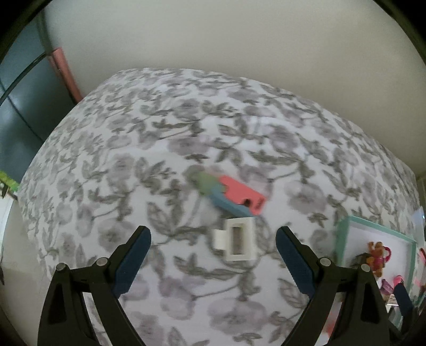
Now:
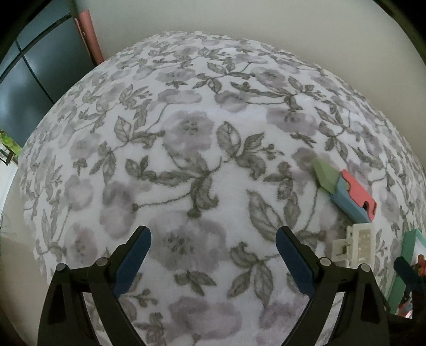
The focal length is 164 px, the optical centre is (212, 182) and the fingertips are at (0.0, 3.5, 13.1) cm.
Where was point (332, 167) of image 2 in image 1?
[213, 176]
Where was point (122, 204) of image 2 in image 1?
[87, 217]
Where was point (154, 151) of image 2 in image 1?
[102, 183]
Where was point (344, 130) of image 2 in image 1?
[243, 139]
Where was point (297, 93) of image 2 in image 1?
[204, 116]
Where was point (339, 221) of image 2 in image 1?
[222, 218]
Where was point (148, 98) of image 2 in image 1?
[101, 145]
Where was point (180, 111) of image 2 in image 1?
[116, 154]
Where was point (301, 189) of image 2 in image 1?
[186, 196]
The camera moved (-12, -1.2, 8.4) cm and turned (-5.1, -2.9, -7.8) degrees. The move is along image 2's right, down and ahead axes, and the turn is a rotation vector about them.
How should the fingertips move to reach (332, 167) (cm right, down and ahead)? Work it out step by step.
Same point in image 1: (213, 176)
Lens distortion: too large to triangulate
Depth ≈ 14.6 cm
Right of the camera ≈ 13.4 cm
Down from the camera ≈ -1.7 cm
From the fingertips = (right, down, depth) − fingertips = (13.4, -1.7, 14.6) − (0.0, 3.5, 13.1) = (13.4, -5.2, 1.5) cm
Between the fingers? no
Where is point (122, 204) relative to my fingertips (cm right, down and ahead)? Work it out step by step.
Same point in image 1: (87, 217)
Lens distortion: too large to triangulate
Depth ≈ 15.2 cm
Right of the camera ≈ -9.4 cm
Down from the camera ≈ 2.3 cm
From the fingertips = (right, down, depth) − fingertips = (-9.4, 2.3, 15.2) − (0.0, 3.5, 13.1) = (-9.4, -1.2, 2.1) cm
Between the fingers? no
